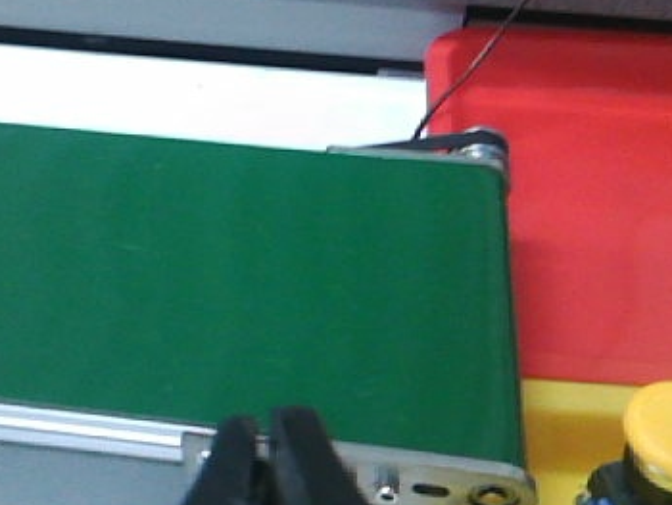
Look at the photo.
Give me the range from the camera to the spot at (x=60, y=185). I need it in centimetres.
38.7cm
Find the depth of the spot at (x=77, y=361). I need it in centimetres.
32.4cm
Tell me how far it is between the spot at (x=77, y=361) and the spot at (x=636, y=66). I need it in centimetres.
37.6cm
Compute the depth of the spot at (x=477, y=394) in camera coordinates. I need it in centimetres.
32.5cm
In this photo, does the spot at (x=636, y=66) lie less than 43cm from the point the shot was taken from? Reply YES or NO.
NO
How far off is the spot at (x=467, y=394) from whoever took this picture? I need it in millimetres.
325mm
